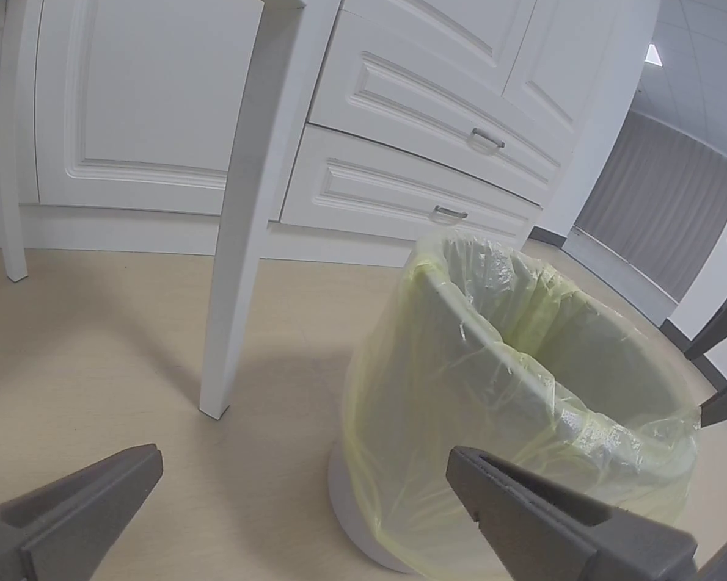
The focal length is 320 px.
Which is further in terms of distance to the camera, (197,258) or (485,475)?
(197,258)

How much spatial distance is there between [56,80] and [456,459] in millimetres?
551

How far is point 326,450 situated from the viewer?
31.5 centimetres

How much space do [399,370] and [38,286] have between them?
495mm

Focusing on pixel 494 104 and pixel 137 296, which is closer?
pixel 137 296

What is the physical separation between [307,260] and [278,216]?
5.03 inches

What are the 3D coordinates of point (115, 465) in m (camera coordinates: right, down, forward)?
(-0.063, 0.047, 0.060)

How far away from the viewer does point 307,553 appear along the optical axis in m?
0.218

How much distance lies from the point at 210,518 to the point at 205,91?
50.9 centimetres

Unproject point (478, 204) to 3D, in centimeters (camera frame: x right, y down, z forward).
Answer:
(28.8, -21.1, 76.8)

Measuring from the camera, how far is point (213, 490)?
22.8 centimetres

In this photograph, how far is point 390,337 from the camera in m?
0.168

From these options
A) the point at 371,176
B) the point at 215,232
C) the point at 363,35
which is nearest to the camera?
the point at 363,35

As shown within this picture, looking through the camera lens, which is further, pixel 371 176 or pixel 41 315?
pixel 371 176

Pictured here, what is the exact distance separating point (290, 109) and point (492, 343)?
16.0 cm

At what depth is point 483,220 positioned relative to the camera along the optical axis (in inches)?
32.14

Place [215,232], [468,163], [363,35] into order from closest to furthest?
[363,35], [215,232], [468,163]

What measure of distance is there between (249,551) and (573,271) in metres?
2.165

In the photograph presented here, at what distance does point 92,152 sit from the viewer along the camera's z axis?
12.67 inches

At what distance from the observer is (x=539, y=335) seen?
11.50 inches

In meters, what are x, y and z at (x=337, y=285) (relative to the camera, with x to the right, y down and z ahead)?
(-0.050, -0.009, 0.612)

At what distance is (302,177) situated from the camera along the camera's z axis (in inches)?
20.42

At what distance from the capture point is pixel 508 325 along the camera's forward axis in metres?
0.298
